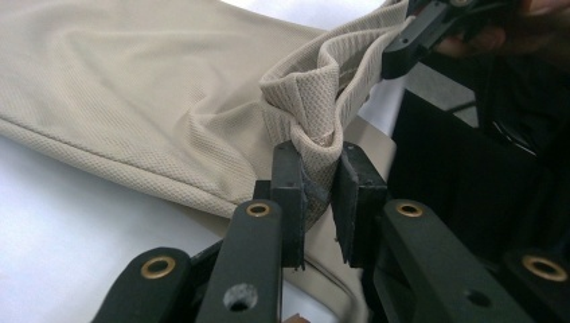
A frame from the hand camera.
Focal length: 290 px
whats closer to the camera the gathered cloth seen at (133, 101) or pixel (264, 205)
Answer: pixel (264, 205)
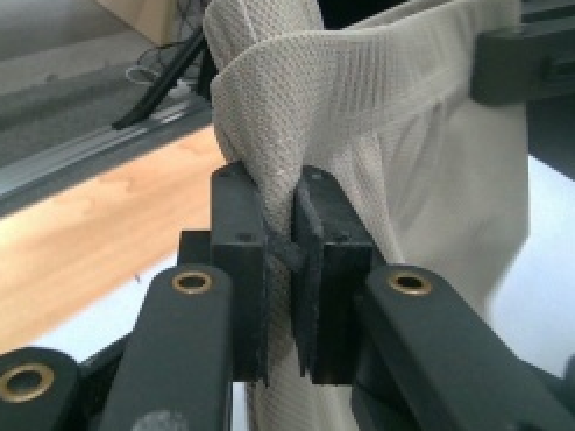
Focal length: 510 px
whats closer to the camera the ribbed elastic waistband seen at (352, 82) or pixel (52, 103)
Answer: ribbed elastic waistband seen at (352, 82)
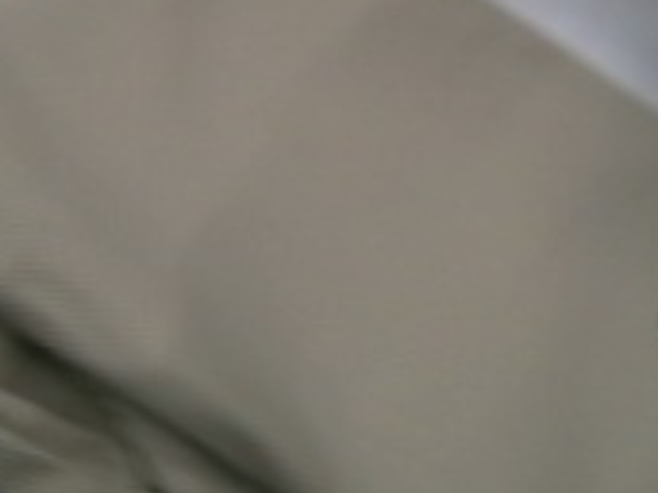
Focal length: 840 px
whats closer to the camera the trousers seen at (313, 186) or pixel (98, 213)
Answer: pixel (98, 213)
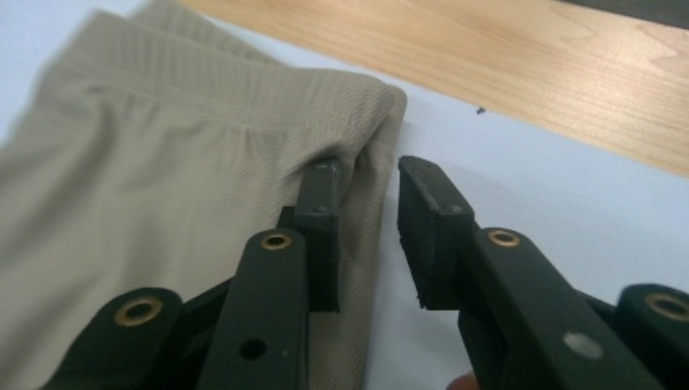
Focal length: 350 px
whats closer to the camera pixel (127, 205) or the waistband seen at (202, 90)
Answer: pixel (127, 205)
